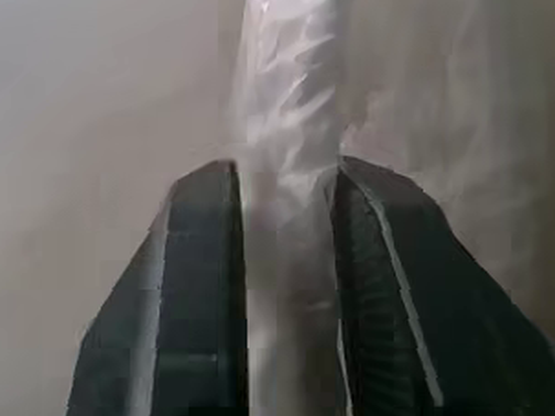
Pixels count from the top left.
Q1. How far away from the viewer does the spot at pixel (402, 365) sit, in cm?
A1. 6.5cm

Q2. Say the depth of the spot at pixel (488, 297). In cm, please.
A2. 6.9cm

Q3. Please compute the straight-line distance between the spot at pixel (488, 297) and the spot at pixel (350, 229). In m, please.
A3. 0.016m

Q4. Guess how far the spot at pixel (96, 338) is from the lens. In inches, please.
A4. 2.5in

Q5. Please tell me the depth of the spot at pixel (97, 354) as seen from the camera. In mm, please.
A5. 67mm

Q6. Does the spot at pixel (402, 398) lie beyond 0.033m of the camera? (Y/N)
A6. Y

